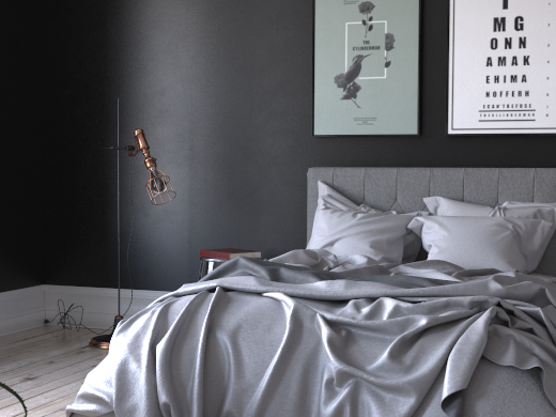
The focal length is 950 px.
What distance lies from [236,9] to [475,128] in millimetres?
2009

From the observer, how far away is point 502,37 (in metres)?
6.39

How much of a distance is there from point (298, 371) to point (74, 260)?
403 centimetres

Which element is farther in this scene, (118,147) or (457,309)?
(118,147)

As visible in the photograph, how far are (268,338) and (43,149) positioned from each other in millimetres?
4153

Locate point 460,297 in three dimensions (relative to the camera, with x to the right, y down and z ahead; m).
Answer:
(0.78, 0.38, 4.05)

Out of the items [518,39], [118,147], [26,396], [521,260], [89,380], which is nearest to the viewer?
[89,380]

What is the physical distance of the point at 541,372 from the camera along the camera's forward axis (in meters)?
3.76

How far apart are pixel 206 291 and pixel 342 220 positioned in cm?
180

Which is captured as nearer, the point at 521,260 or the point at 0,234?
the point at 521,260

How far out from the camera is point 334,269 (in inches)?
206

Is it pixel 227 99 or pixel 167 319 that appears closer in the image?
pixel 167 319

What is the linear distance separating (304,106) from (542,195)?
72.1 inches

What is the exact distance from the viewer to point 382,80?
6685 millimetres

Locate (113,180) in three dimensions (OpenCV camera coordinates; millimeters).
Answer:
(-1301, -224, 7518)

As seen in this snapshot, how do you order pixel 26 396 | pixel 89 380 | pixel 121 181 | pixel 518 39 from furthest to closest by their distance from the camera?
pixel 121 181 > pixel 518 39 > pixel 26 396 > pixel 89 380

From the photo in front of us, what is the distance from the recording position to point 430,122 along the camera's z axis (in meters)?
6.63

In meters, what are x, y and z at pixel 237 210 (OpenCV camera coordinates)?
(-0.30, 0.01, 7.16)

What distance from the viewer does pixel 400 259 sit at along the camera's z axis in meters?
6.13

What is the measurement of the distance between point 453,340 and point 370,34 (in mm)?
3341

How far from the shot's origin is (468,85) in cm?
648

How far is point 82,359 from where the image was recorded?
20.7 ft

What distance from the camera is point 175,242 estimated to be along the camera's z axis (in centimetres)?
735
